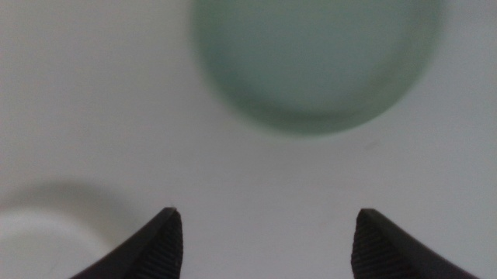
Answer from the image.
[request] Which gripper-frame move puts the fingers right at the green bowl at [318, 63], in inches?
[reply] 1.9 right, 1.2 up, 7.4 forward
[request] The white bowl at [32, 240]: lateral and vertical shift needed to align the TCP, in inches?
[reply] 7.1 left, 4.1 down
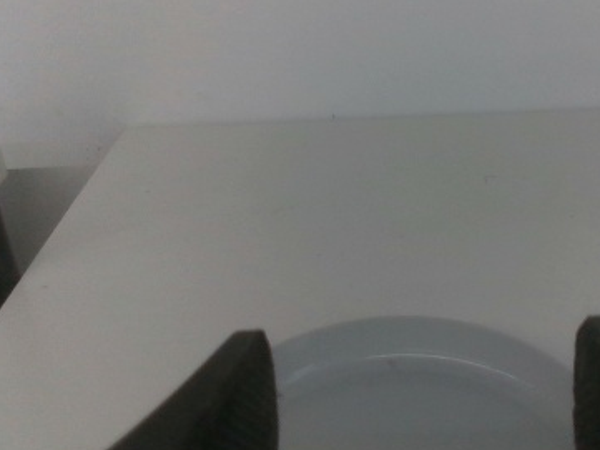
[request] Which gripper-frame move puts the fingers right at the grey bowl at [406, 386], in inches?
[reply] 0.1 left, 5.6 down, 7.8 forward
